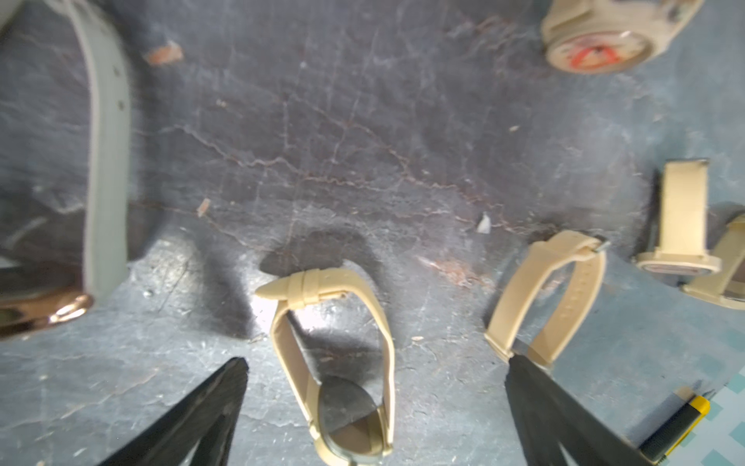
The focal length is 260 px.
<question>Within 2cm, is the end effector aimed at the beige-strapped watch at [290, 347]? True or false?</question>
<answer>false</answer>
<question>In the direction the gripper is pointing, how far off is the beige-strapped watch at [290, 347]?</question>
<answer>That'd be 9mm.</answer>
